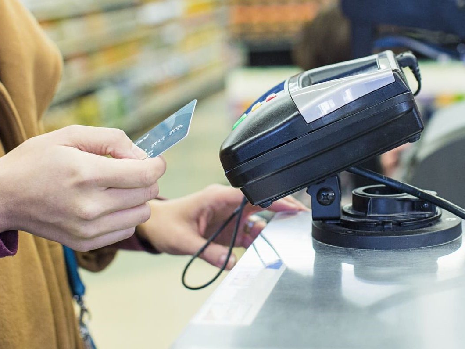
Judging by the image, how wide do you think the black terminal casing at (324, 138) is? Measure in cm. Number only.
8.1
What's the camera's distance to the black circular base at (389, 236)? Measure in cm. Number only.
80.7
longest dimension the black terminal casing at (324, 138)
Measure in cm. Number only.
15.9
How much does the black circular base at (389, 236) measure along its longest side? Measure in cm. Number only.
11.9
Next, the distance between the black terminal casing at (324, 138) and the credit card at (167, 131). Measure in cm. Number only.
12.3
